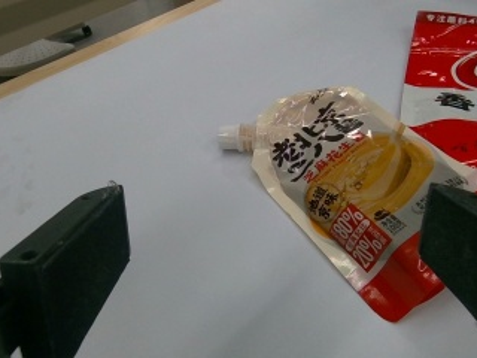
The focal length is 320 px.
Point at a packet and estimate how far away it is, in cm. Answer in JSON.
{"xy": [346, 167], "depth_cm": 19.1}
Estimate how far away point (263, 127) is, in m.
0.237
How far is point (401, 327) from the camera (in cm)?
15.0
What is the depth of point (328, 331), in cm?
15.3
